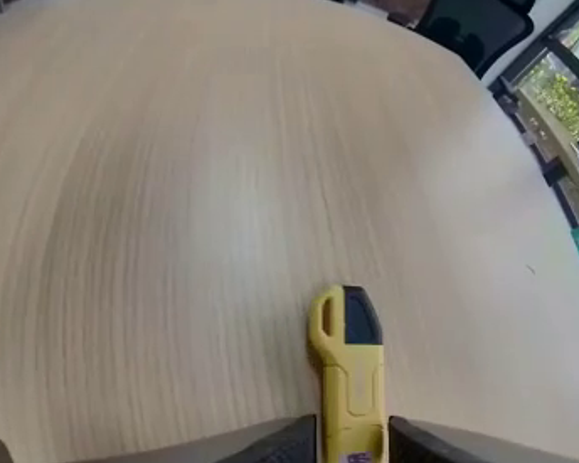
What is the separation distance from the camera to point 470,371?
0.402 feet

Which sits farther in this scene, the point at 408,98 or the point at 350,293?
the point at 408,98

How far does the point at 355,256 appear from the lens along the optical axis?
0.482 ft

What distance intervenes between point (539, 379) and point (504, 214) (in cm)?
16.5

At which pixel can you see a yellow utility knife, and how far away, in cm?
[349, 430], 8.3 cm

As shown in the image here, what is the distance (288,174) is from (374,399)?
0.455ft

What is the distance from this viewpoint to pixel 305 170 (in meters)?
0.172

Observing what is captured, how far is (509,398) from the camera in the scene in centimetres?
11.6

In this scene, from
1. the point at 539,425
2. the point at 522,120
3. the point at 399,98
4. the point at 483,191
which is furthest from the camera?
the point at 522,120

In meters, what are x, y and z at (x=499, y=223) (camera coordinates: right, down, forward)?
(0.195, -0.018, 0.194)

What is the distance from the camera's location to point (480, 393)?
0.380ft

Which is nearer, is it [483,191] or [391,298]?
[391,298]

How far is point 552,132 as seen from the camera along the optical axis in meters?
0.662

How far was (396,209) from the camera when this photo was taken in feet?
0.564

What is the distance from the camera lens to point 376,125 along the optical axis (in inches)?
8.55

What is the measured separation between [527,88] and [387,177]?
2.433m

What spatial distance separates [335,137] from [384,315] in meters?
0.138

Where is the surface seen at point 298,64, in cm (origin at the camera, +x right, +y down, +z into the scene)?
(0.3, -16.4, 24.2)
